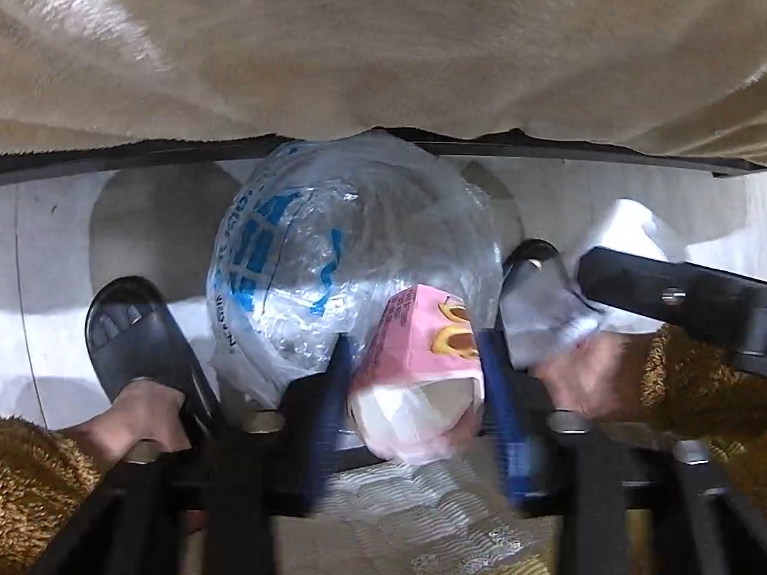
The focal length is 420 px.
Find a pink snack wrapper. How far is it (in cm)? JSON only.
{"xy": [417, 388], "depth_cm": 9.5}
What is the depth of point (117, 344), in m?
0.35
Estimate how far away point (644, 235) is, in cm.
13.6
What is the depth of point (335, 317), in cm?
43.7
